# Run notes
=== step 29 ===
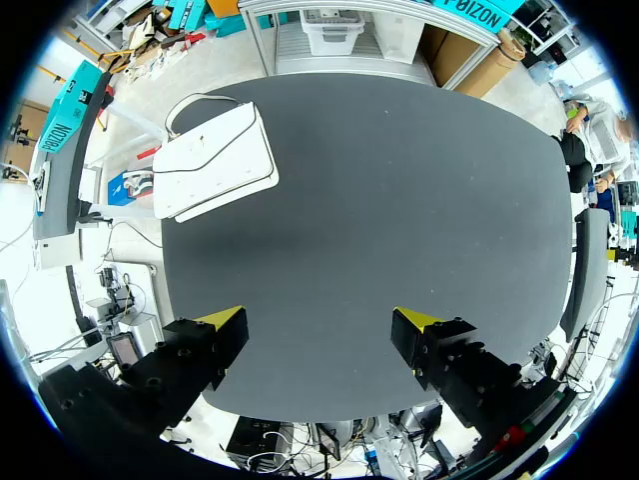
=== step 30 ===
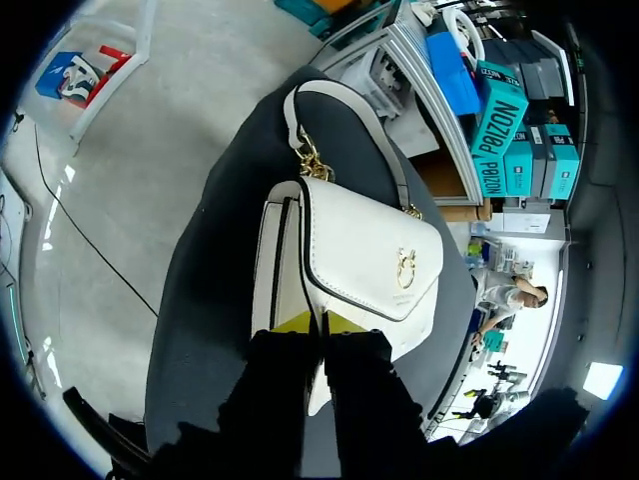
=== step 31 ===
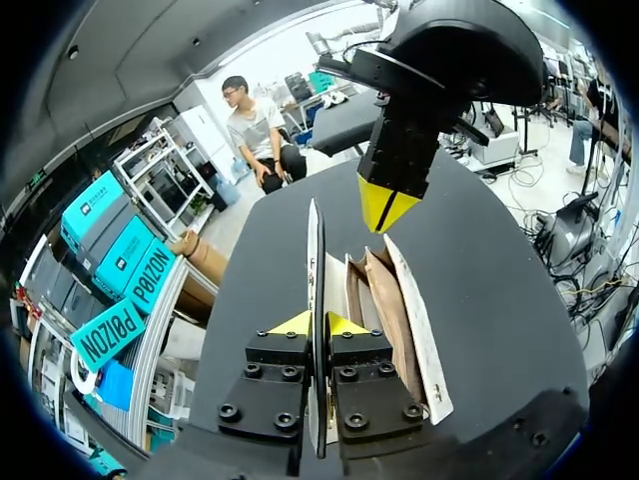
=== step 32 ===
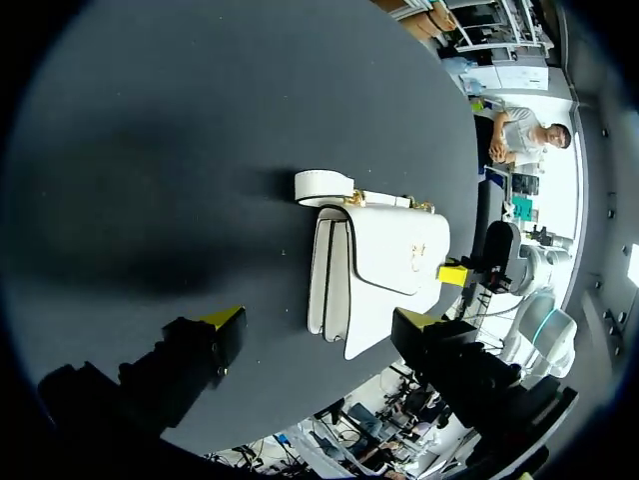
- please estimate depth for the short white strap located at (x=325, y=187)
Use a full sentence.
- The range from the camera to the short white strap located at (x=325, y=187) is 14.2 centimeters.
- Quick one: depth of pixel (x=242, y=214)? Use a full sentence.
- Pixel (x=242, y=214) lies at roughly 15.2 centimeters from the camera.
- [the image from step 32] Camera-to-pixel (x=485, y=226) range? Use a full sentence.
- The picture puts pixel (x=485, y=226) at a depth of 82.4 centimeters.
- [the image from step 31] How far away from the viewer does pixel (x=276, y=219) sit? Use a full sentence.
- In camera coordinates, pixel (x=276, y=219) has a depth of 62.9 centimeters.
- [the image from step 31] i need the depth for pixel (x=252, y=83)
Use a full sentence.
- Looking through the camera, pixel (x=252, y=83) is about 382.0 centimeters away.
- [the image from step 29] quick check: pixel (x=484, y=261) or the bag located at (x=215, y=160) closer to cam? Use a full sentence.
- In the depth comparison of pixel (x=484, y=261) and the bag located at (x=215, y=160), the closer one is the bag located at (x=215, y=160).
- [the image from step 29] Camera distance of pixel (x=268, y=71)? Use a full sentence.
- The picture puts pixel (x=268, y=71) at a depth of 93.4 centimeters.
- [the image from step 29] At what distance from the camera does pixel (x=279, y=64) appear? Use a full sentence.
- Looking through the camera, pixel (x=279, y=64) is about 90.7 centimeters away.
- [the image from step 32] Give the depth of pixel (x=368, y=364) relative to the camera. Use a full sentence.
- Pixel (x=368, y=364) is at a depth of 31.5 centimeters.
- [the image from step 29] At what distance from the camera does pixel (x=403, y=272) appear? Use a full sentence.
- The camera depth at pixel (x=403, y=272) is 31.7 centimeters.
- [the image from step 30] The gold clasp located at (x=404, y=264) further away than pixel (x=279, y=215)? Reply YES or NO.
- YES.
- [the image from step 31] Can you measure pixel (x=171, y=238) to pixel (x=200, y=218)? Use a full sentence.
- As the crow flies, pixel (x=171, y=238) to pixel (x=200, y=218) is 116.3 centimeters.
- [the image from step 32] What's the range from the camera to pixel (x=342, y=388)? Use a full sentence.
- The camera depth at pixel (x=342, y=388) is 28.8 centimeters.
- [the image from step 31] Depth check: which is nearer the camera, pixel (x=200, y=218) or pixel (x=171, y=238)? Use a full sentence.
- Of pixel (x=200, y=218) and pixel (x=171, y=238), nearest the camera position is pixel (x=171, y=238).
